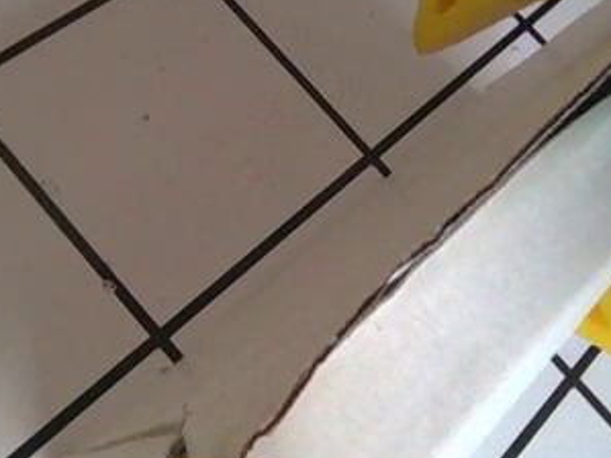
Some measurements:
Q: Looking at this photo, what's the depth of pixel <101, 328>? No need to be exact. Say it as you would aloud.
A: Two hundred thirty millimetres.
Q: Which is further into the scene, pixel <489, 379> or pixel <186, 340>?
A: Pixel <186, 340>.
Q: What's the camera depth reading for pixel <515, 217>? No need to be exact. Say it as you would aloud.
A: One hundred twenty-two millimetres.
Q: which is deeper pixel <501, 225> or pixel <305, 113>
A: Pixel <305, 113>.
